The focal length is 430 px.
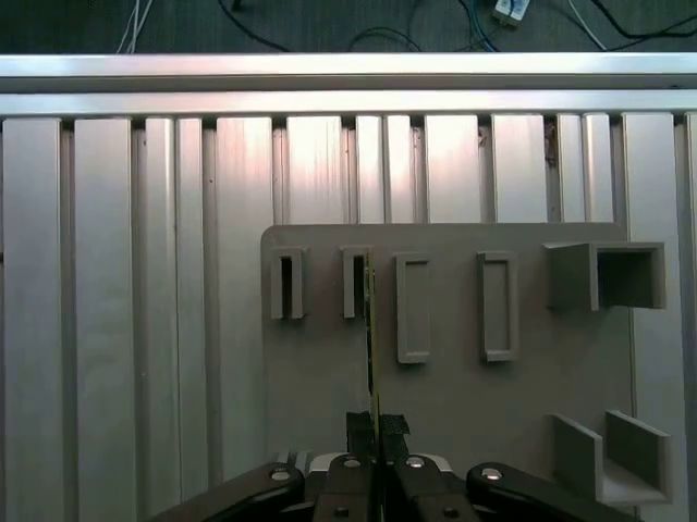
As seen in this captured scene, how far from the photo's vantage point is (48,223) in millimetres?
240

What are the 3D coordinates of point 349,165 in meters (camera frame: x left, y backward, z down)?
(-0.001, -0.251, -0.059)

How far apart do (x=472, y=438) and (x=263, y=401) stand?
0.12 metres

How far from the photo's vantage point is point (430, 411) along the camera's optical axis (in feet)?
0.78

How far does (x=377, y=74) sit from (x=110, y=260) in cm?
18.5

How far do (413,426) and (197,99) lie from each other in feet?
0.72

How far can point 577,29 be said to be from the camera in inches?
44.03

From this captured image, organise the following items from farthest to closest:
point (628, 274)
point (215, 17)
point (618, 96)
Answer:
point (215, 17) > point (618, 96) > point (628, 274)

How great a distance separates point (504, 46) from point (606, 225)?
105.3 cm

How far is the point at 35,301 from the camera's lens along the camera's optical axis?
0.24m

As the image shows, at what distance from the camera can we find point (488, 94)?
25.2cm

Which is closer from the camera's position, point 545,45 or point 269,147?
point 269,147

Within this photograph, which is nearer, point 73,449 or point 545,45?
point 73,449

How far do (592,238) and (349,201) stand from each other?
14.2 centimetres

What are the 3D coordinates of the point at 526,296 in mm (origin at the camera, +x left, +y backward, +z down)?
(-101, -242, 16)

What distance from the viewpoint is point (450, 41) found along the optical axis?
1.10 meters

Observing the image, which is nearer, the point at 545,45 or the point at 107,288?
the point at 107,288

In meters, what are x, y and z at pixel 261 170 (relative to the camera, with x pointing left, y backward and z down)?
(0.048, -0.246, -0.055)

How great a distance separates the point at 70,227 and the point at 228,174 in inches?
3.75

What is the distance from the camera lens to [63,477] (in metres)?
0.24

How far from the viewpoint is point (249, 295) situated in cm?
24.2

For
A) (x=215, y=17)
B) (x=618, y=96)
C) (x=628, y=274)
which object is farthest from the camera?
(x=215, y=17)

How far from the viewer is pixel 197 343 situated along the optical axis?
24.1 centimetres
